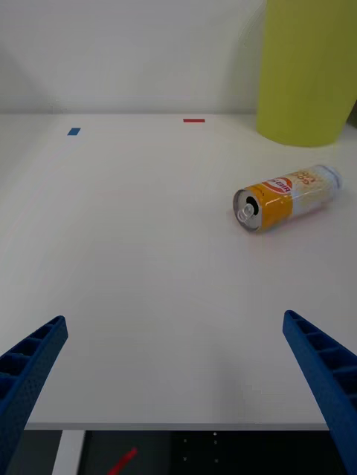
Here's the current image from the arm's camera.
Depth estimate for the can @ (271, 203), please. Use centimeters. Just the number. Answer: 32.0
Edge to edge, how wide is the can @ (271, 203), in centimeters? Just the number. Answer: 4.9
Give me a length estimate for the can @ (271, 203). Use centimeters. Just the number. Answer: 13.8
